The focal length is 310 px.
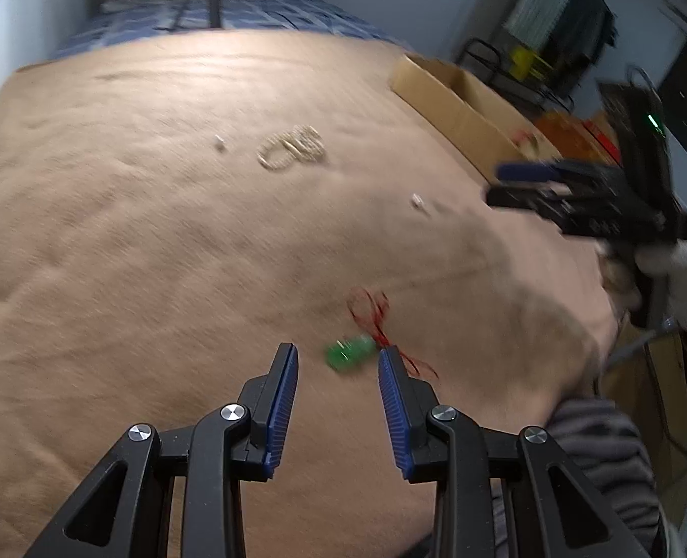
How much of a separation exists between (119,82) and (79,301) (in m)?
0.326

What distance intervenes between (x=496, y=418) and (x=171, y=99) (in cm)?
44.0

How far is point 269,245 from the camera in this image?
0.212 metres

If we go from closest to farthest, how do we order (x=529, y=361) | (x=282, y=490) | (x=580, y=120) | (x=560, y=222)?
(x=282, y=490) → (x=560, y=222) → (x=529, y=361) → (x=580, y=120)

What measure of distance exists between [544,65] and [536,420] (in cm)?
262.9

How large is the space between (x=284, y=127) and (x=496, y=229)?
0.248 meters

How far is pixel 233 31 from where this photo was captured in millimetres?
438

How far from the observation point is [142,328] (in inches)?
6.13

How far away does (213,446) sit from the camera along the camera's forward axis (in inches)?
2.42

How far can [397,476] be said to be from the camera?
15.7cm

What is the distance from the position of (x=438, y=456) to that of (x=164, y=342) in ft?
0.514

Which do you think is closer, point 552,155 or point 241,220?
point 241,220

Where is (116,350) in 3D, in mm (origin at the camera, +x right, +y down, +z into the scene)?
(-131, 42, 143)

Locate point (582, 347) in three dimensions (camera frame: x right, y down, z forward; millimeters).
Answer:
(259, 75, 261)

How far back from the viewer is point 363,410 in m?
0.174

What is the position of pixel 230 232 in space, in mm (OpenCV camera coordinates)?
(-79, -32, 207)

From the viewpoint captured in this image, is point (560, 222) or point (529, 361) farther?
point (529, 361)

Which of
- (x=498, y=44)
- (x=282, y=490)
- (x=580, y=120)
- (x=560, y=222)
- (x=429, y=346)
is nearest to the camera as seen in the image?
(x=282, y=490)

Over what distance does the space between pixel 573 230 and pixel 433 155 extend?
0.226 meters

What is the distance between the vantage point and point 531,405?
207 mm

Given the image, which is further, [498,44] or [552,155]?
[498,44]

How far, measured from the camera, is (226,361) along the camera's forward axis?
165mm

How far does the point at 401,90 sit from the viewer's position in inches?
16.05
